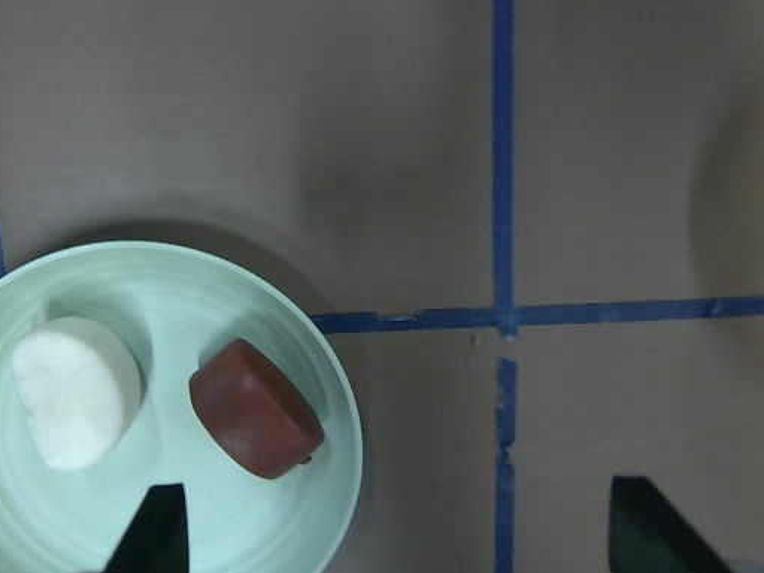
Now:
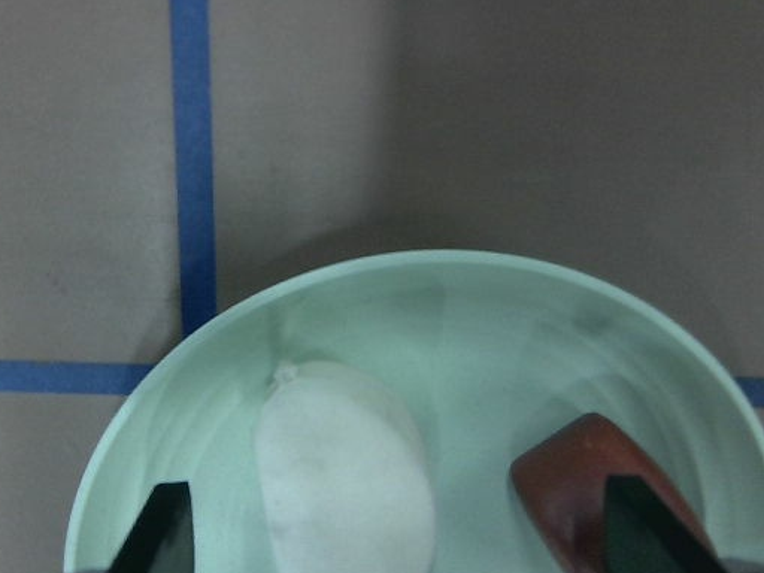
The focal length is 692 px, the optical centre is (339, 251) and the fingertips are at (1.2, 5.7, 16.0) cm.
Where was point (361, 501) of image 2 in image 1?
[73, 390]
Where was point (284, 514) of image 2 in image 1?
[30, 400]
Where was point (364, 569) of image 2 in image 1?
[79, 430]
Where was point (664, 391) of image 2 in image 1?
[283, 322]
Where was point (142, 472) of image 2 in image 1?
out of view
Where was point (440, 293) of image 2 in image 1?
[134, 268]
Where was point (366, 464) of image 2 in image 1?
[73, 368]
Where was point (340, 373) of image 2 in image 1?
[73, 321]
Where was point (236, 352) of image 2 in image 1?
[14, 313]
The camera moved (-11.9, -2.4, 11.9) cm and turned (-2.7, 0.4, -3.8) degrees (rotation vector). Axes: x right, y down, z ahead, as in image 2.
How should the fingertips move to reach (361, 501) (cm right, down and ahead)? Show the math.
In image 1: (73, 390)
Lens distortion: small
With the camera's turn undone = (73, 390) rotated by (2.7, -0.4, 3.8) degrees = (62, 339)
Shift in x = 62 − 361 = -299 px
Pixels from centre = 62 − 339 = -277 px
Depth = (focal length × move right − pixels from centre × move ahead) / shift = (692 × (-11.9) − (-277) × 11.9) / (-299) = (-8234.8 − (-3296.3)) / (-299) = -4938.5 / (-299) = 16.5 cm
Right of the camera = (x − centre x) × depth / focal length = (361 − 339) × 16.5 / 692 = 0.5 cm
Down from the camera = (y − centre y) × depth / focal length = (501 − 251) × 16.5 / 692 = 6.0 cm
Offset = (right, down, depth) − fingertips = (0.5, 6.0, 16.5) − (1.2, 5.7, 16.0) = (-0.7, 0.3, 0.5) cm
Would closing now pinch that exact spot? yes
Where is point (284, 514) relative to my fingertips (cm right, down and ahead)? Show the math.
In image 1: (30, 400)
Lens distortion: small
With the camera's turn undone = (30, 400) rotated by (2.7, -0.4, 3.8) degrees = (19, 346)
Shift in x = 19 − 284 = -265 px
Pixels from centre = 19 − 339 = -320 px
Depth = (focal length × move right − pixels from centre × move ahead) / shift = (692 × (-11.9) − (-320) × 11.9) / (-265) = (-8234.8 − (-3808)) / (-265) = -4426.8 / (-265) = 16.7 cm
Right of the camera = (x − centre x) × depth / focal length = (284 − 339) × 16.7 / 692 = -1.3 cm
Down from the camera = (y − centre y) × depth / focal length = (514 − 251) × 16.7 / 692 = 6.3 cm
Offset = (right, down, depth) − fingertips = (-1.3, 6.3, 16.7) − (1.2, 5.7, 16.0) = (-2.5, 0.6, 0.7) cm
Would closing now pinch that exact spot? maybe
